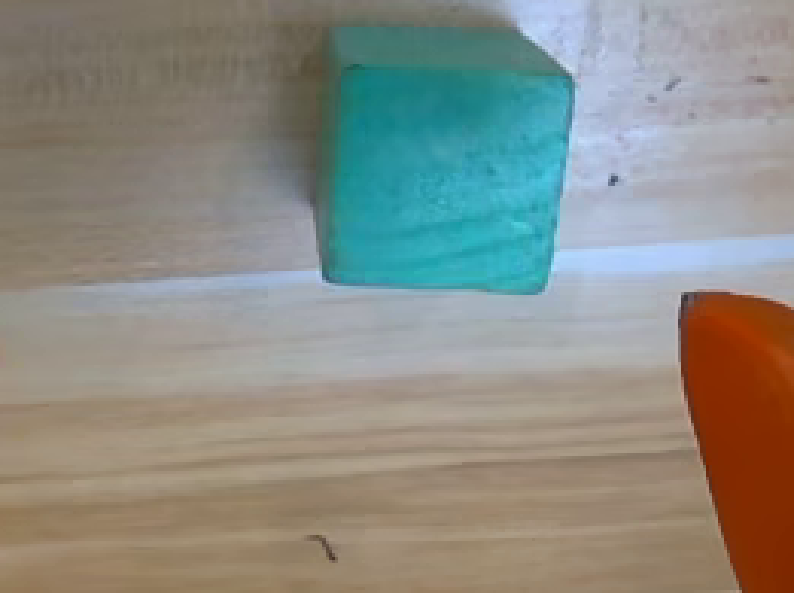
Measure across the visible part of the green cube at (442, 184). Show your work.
Real span ≈ 4.9 cm
Edge pixels: (437, 287), (452, 29)
Span in the image = √((452 - 437)² + (287 - 29)²) = 258 px
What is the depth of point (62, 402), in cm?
27.1
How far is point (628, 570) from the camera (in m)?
0.288
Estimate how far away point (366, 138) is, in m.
0.206
